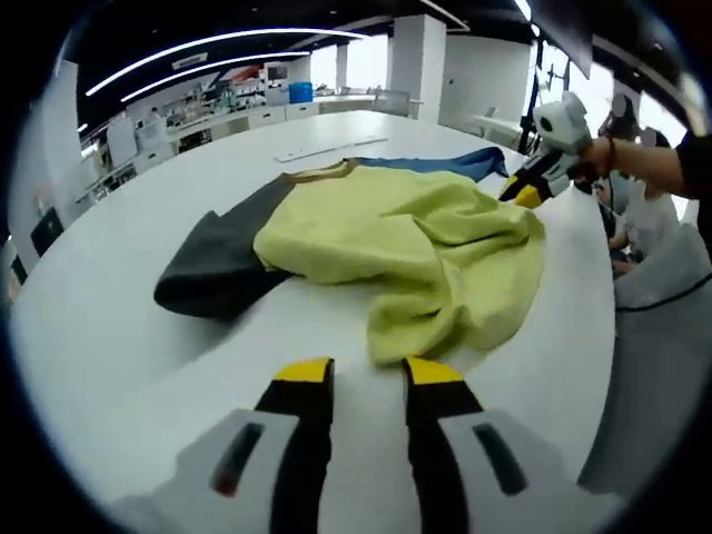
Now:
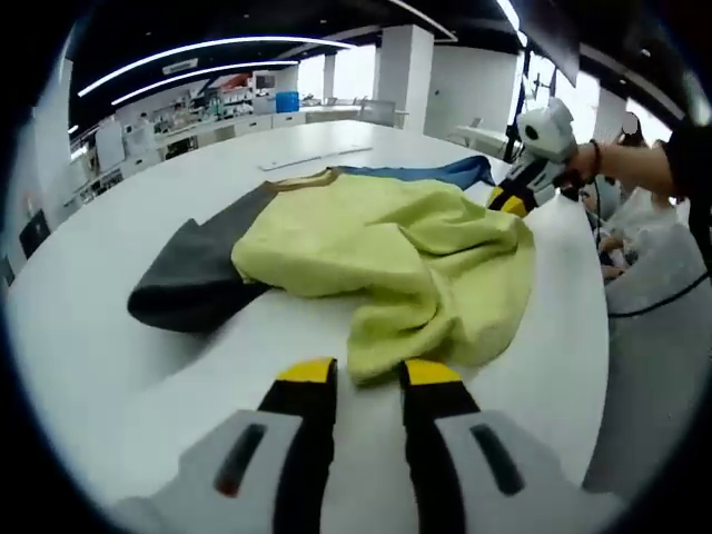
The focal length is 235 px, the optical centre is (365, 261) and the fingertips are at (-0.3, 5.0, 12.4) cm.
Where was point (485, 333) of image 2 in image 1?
[493, 320]
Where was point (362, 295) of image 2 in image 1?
[378, 282]
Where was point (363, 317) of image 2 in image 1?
[379, 304]
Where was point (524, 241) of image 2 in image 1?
[535, 234]
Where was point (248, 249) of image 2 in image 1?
[269, 239]
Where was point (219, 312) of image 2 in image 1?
[242, 298]
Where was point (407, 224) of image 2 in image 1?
[422, 215]
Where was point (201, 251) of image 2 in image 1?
[223, 242]
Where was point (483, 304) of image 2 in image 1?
[492, 293]
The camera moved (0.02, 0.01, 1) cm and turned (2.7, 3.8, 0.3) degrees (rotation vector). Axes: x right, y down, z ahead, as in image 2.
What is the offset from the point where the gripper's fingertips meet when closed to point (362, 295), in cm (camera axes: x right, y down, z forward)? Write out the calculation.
In image 1: (378, 282)
Lens distortion: small
Corrected for the turn = (378, 282) rotated by (-2.7, -3.8, -0.3) degrees = (363, 293)
Disparity in y = 293 − 295 = -2 px, too small to triangulate
Depth ≈ 17.4 cm
Right of the camera = (x − centre x) × depth ÷ focal length = (362 − 365) × 17.4 ÷ 235 = -0.2 cm
Down from the camera = (y − centre y) × depth ÷ focal length = (295 − 261) × 17.4 ÷ 235 = 2.5 cm
Offset = (right, down, depth) − fingertips = (-0.2, 2.5, 17.4) − (-0.3, 5.0, 12.4) = (0.1, -2.5, 5.0) cm
Is that point where the fingertips would close? no
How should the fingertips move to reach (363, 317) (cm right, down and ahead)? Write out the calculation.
In image 1: (379, 304)
Lens distortion: small
Corrected for the turn = (379, 304) rotated by (-2.7, -3.8, -0.3) degrees = (364, 315)
Disparity in y = 315 − 317 = -2 px, too small to triangulate
Depth ≈ 13.4 cm
Right of the camera = (x − centre x) × depth ÷ focal length = (363 − 365) × 13.4 ÷ 235 = -0.1 cm
Down from the camera = (y − centre y) × depth ÷ focal length = (317 − 261) × 13.4 ÷ 235 = 3.2 cm
Offset = (right, down, depth) − fingertips = (-0.1, 3.2, 13.4) − (-0.3, 5.0, 12.4) = (0.2, -1.8, 1.0) cm
Is that point where the fingertips would close? no
